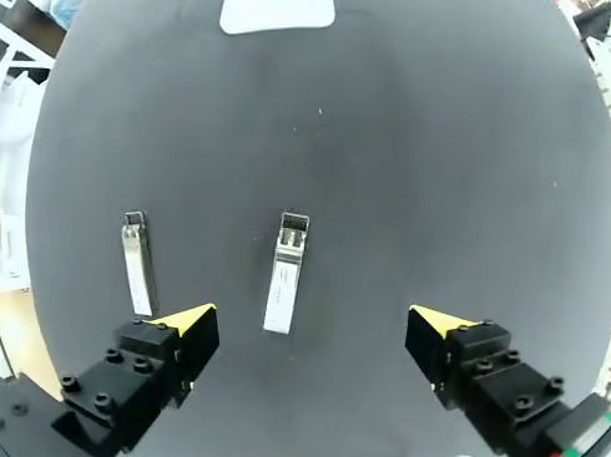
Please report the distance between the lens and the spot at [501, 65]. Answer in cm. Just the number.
13.3
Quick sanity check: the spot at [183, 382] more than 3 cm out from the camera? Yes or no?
yes
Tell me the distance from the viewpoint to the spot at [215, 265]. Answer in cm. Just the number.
14.1
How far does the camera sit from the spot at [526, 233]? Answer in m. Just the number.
0.135
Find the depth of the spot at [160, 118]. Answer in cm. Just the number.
14.1
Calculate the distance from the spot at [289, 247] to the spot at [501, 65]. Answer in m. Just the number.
0.214
